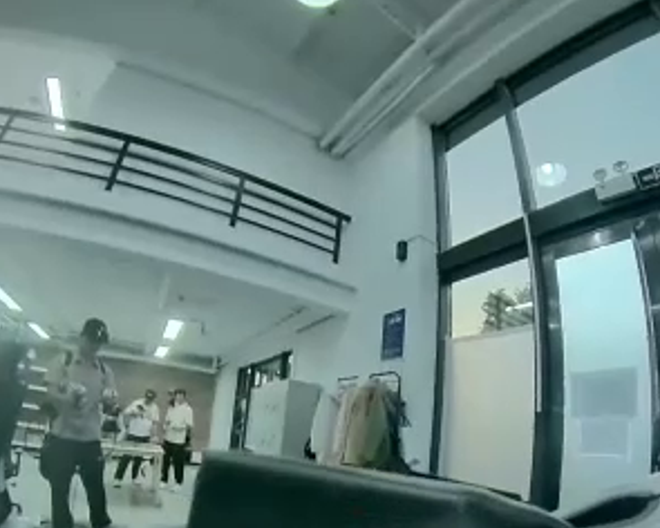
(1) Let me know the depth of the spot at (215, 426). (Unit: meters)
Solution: approximately 5.69 meters
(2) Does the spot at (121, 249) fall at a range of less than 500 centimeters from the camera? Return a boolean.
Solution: true
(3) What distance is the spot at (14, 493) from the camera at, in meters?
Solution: approximately 2.16 meters
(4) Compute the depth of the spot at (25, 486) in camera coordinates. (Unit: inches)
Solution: approximately 96 inches
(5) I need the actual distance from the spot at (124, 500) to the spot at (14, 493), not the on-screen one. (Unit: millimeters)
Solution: approximately 1345 millimeters
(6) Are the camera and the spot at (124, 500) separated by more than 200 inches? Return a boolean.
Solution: false
